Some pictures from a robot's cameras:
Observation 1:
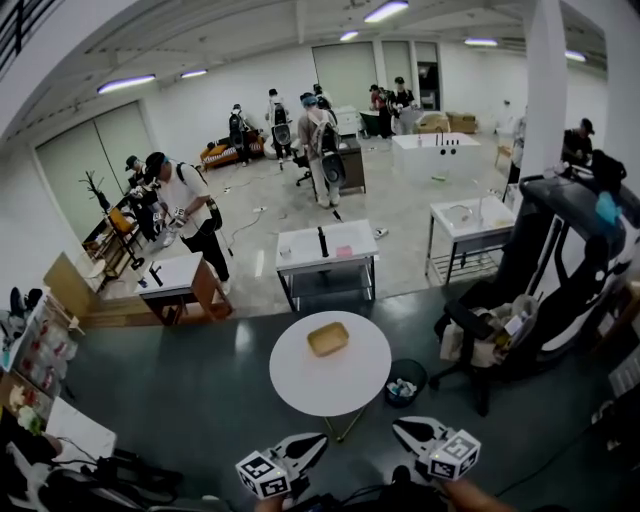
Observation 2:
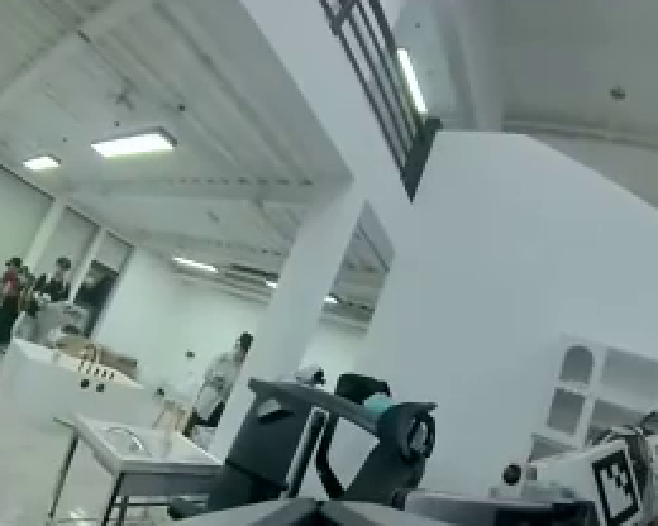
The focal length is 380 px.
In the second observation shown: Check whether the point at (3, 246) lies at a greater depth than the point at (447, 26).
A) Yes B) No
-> A) Yes
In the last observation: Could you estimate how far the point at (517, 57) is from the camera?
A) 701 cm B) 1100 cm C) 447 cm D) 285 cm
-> C) 447 cm
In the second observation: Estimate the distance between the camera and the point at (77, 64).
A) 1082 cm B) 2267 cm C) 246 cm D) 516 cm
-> C) 246 cm
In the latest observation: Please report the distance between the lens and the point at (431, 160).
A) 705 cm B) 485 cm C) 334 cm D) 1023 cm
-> C) 334 cm
